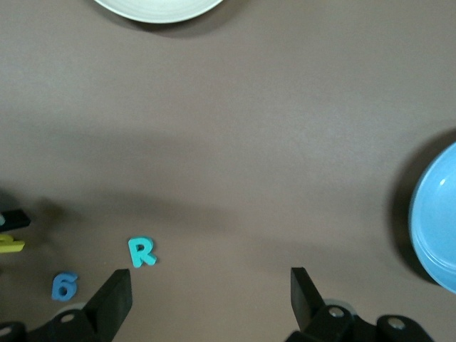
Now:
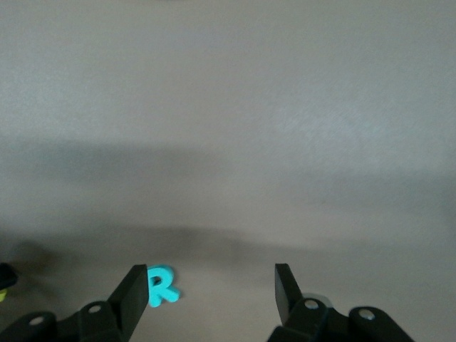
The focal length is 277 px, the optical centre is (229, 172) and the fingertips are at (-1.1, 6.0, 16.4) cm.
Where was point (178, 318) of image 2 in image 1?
[154, 278]
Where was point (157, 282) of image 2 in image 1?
[141, 249]
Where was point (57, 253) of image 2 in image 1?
[64, 211]
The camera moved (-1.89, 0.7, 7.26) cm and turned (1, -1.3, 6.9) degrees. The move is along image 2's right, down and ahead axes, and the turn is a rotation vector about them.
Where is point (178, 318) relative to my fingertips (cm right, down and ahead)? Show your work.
Same point in image 1: (154, 278)
Lens distortion: small
With the camera's turn undone = (154, 278) rotated by (-1, 1.3, -6.9) degrees = (174, 291)
Shift in y = 291 - 318 = -27 px
Pixels from centre = 291 - 172 = 119 px
Depth = (focal length * move down - pixels from centre * move ahead) / shift = (277 * 0.7 - 119 * 7.26) / (-27) = (193.9 - 863.94) / (-27) = -670.04 / (-27) = 24.8 cm
Right of the camera = (x - centre x) * depth / focal length = (178 - 229) * 24.8 / 277 = -4.6 cm
Down from the camera = (y - centre y) * depth / focal length = (318 - 172) * 24.8 / 277 = 13.1 cm
Offset = (right, down, depth) - fingertips = (-4.6, 13.1, 24.8) - (-1.1, 6.0, 16.4) = (-3.5, 7.1, 8.4) cm
Is that point where the fingertips would close? no
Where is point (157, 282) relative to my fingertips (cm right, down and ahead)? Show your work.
Same point in image 1: (141, 249)
Lens distortion: small
With the camera's turn undone = (141, 249) rotated by (-1, 1.3, -6.9) degrees = (158, 263)
Shift in y = 263 - 282 = -19 px
Pixels from centre = 263 - 172 = 91 px
Depth = (focal length * move down - pixels from centre * move ahead) / shift = (277 * 0.7 - 91 * 7.26) / (-19) = (193.9 - 660.66) / (-19) = -466.76 / (-19) = 24.6 cm
Right of the camera = (x - centre x) * depth / focal length = (157 - 229) * 24.6 / 277 = -6.4 cm
Down from the camera = (y - centre y) * depth / focal length = (282 - 172) * 24.6 / 277 = 9.8 cm
Offset = (right, down, depth) - fingertips = (-6.4, 9.8, 24.6) - (-1.1, 6.0, 16.4) = (-5.3, 3.8, 8.2) cm
Is that point where the fingertips would close? no
